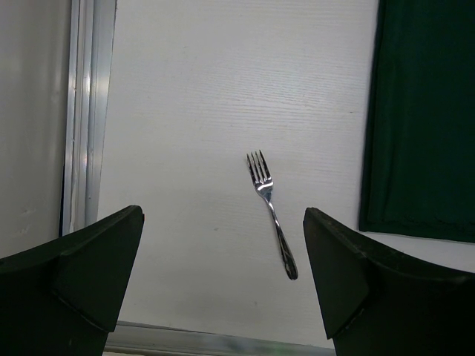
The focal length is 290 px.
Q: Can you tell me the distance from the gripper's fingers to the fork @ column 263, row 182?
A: 8.4 inches
